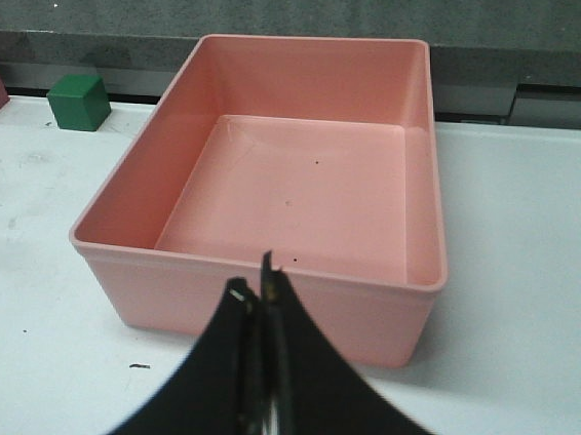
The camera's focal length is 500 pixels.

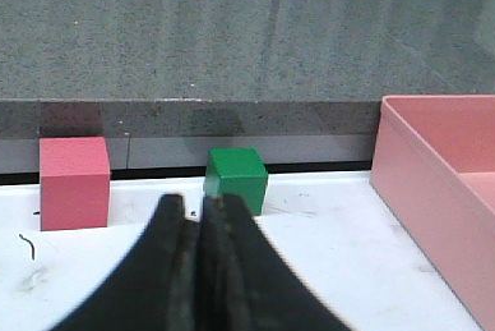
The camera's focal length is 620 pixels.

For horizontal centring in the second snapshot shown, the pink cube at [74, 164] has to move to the right.
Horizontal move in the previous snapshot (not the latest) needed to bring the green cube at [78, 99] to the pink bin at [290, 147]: right.
